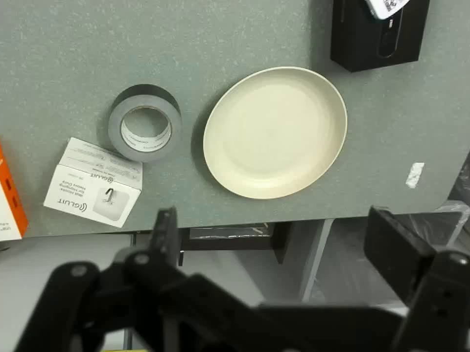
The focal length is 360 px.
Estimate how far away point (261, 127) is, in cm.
63.5
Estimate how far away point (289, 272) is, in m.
0.92
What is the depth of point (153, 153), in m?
0.59
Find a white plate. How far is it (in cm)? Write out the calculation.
Location: (276, 126)
Edge pixels: (217, 179), (333, 86)
Apparent span = √((333 − 217)² + (179 − 86)²) = 149 px
True span ≈ 25.0 cm
Depth = focal length × true span ÷ apparent span = 360 × 25.0 ÷ 149 = 60.4 cm
